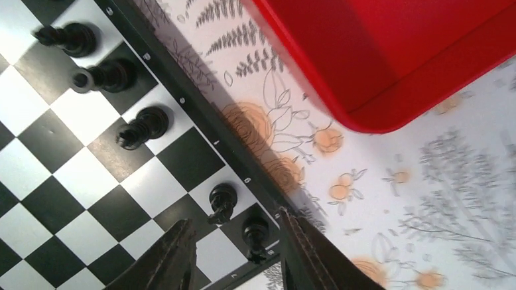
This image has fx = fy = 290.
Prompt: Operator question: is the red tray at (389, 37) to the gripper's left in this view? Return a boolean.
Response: False

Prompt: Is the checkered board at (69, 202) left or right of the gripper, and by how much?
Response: Around 11.6 cm left.

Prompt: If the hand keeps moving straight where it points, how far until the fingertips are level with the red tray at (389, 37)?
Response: 10.9 cm along the approach axis.

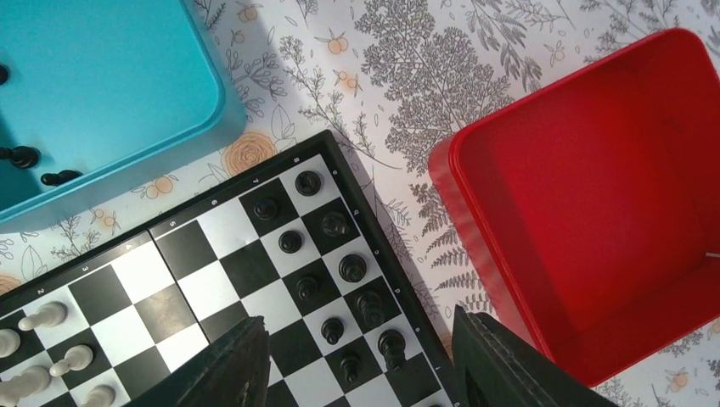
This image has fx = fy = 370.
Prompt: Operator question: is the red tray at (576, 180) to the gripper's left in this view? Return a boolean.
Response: False

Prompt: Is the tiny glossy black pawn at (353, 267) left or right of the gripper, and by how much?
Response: Around 1.1 cm left.

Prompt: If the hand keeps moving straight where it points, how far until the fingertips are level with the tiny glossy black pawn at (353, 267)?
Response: 13.4 cm along the approach axis.

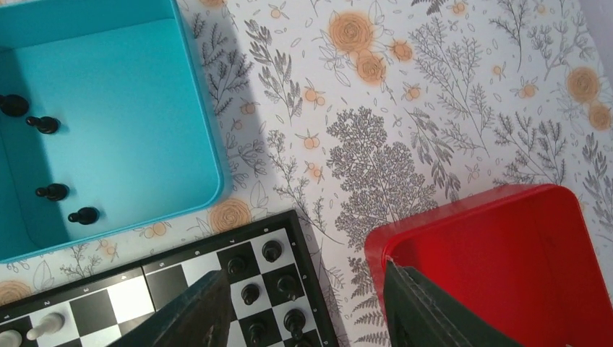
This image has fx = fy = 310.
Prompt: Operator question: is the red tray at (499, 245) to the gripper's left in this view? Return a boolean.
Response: False

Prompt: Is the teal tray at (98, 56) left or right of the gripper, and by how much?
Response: Around 20.2 cm left.

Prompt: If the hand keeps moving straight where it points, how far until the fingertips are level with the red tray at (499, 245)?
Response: 19.0 cm along the approach axis.

